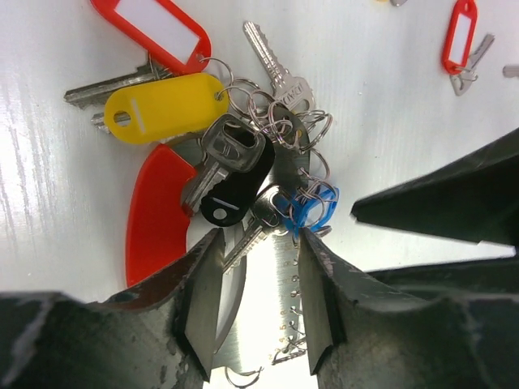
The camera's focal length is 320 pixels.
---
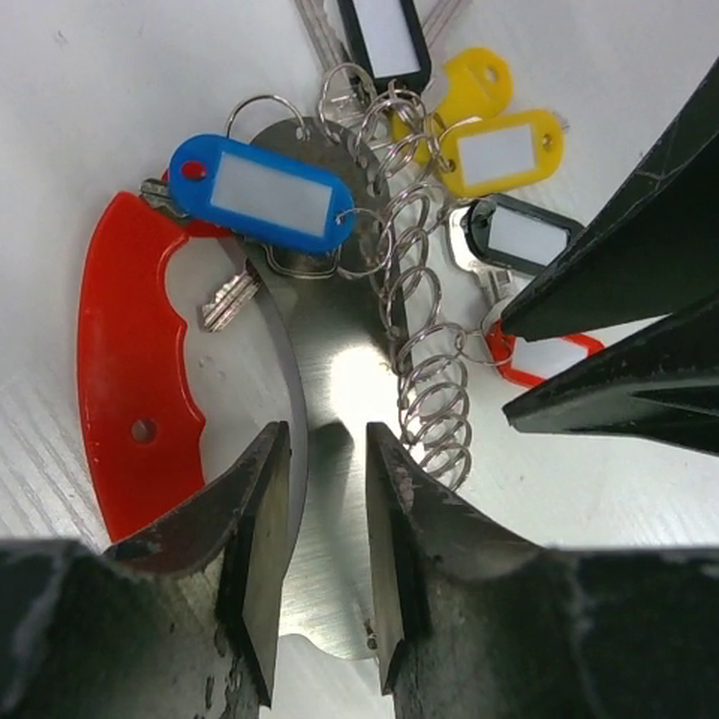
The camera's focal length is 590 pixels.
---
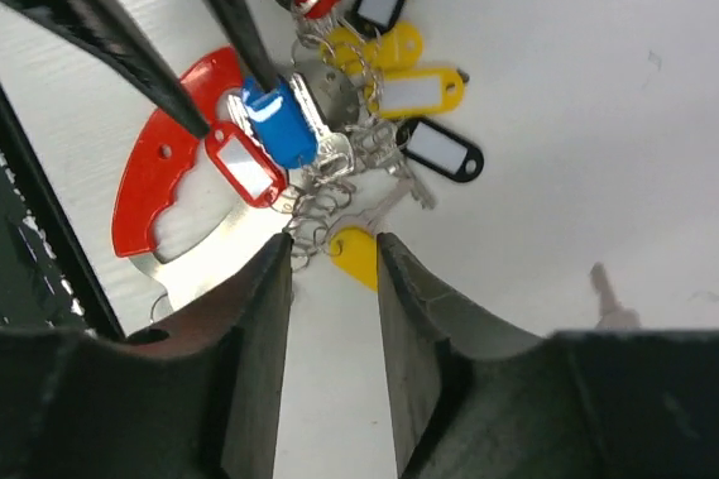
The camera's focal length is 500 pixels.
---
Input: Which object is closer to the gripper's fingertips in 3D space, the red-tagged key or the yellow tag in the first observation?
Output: the yellow tag
